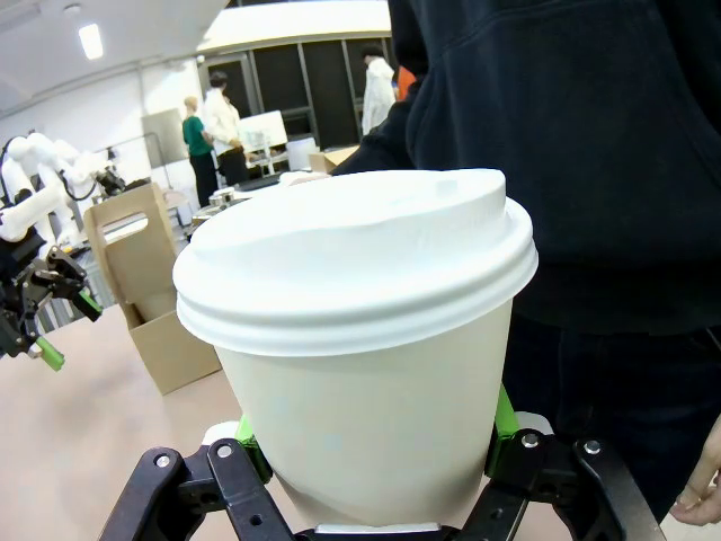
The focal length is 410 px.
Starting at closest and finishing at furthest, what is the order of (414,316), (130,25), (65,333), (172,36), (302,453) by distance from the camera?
(414,316) < (302,453) < (65,333) < (130,25) < (172,36)

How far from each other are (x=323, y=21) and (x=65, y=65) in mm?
4118

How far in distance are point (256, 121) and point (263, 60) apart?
73.13 inches

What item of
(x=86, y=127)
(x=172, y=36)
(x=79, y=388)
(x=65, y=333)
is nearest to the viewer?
(x=79, y=388)

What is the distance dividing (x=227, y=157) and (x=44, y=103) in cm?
346.3

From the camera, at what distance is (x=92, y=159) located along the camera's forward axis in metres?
1.77

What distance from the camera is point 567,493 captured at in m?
0.09

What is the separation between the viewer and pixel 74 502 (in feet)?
0.92

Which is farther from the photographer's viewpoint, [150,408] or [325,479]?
[150,408]

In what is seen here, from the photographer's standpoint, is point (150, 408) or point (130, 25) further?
point (130, 25)

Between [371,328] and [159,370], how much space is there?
437 millimetres

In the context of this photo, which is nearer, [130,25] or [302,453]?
[302,453]

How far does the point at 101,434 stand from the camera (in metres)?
0.37

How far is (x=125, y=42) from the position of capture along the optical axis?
3658 millimetres

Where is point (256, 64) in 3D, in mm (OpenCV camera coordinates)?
(-1626, -3354, 5666)

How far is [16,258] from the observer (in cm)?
31.6

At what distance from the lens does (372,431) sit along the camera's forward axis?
0.260 feet

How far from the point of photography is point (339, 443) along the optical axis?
0.08 m

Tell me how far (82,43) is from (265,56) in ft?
10.45

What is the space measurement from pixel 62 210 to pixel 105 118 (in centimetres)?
371.4

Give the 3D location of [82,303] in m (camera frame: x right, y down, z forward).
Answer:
(-0.331, 0.028, 0.411)

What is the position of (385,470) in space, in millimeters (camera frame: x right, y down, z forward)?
(6, 43, 86)

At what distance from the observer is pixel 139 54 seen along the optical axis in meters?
4.38
